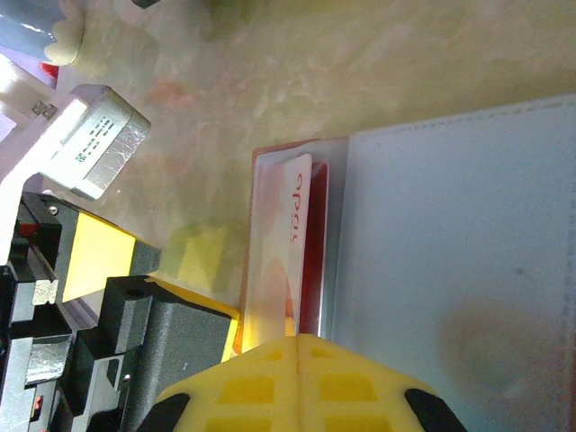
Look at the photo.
As the crow flies, the spot at (441, 319) to the pale credit card at (282, 243) is six centimetres.
The distance from the camera to the pale credit card at (282, 243) is fourteen centimetres.
Checking the spot at (308, 21) against the spot at (441, 319), the farther from the camera turns out to be the spot at (308, 21).
Relative to the camera, the spot at (334, 242) sits at a depth of thirteen centimetres.
Of the spot at (101, 414) and the spot at (558, 230), the more distant from the viewpoint is the spot at (101, 414).
Out of the spot at (555, 290) and the spot at (34, 21), closest to the camera is the spot at (555, 290).
